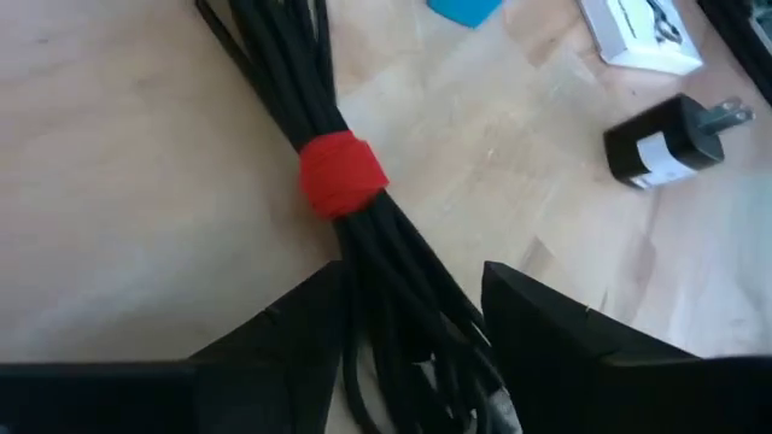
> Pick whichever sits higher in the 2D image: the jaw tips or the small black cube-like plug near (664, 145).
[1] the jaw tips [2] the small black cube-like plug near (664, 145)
[2]
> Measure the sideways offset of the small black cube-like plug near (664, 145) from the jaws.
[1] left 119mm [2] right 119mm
[2]
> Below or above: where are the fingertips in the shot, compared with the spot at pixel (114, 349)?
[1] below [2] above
[2]
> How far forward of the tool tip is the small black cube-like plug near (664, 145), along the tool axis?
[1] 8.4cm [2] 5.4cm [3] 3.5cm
[1]
